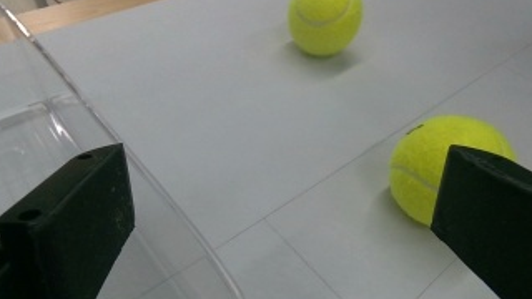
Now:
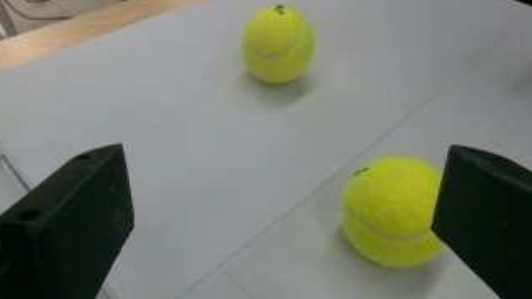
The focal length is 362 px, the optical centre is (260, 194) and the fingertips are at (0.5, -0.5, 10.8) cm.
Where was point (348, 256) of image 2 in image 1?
[393, 218]
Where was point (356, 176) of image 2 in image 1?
[409, 134]
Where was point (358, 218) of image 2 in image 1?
[411, 173]
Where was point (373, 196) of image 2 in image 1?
[429, 150]
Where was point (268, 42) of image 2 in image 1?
[317, 9]
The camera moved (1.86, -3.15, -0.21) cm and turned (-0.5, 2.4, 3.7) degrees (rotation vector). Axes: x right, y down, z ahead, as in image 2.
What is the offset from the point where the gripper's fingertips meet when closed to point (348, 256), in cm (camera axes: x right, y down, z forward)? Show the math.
Match in image 1: (393, 218)
Lens distortion: small
With the camera's turn undone = (393, 218) rotated by (0.5, -2.4, -3.7) degrees = (377, 206)
Parallax in y = 206 - 256 = -50 px
Pixels from centre = 206 - 194 = 12 px
Depth = (focal length * move down - pixels from centre * move ahead) / parallax = (362 * (-3.15) - 12 * (-0.21)) / (-50) = (-1140.3 - (-2.52)) / (-50) = -1137.78 / (-50) = 22.8 cm
Right of the camera = (x - centre x) * depth / focal length = (348 - 260) * 22.8 / 362 = 5.5 cm
Down from the camera = (y - centre y) * depth / focal length = (256 - 194) * 22.8 / 362 = 3.9 cm
Offset = (right, down, depth) - fingertips = (5.5, 3.9, 22.8) - (0.5, -0.5, 10.8) = (5.0, 4.4, 12.0) cm
Between the fingers? no
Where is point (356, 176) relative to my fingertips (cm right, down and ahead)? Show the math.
Match in image 1: (409, 134)
Lens distortion: small
With the camera's turn undone = (409, 134) rotated by (0.5, -2.4, -3.7) degrees = (388, 123)
Parallax in y = 123 - 176 = -53 px
Pixels from centre = 123 - 194 = -71 px
Depth = (focal length * move down - pixels from centre * move ahead) / parallax = (362 * (-3.15) - (-71) * (-0.21)) / (-53) = (-1140.3 - 14.91) / (-53) = -1155.21 / (-53) = 21.8 cm
Right of the camera = (x - centre x) * depth / focal length = (356 - 260) * 21.8 / 362 = 5.8 cm
Down from the camera = (y - centre y) * depth / focal length = (176 - 194) * 21.8 / 362 = -1.1 cm
Offset = (right, down, depth) - fingertips = (5.8, -1.1, 21.8) - (0.5, -0.5, 10.8) = (5.3, -0.6, 11.0) cm
Between the fingers? no
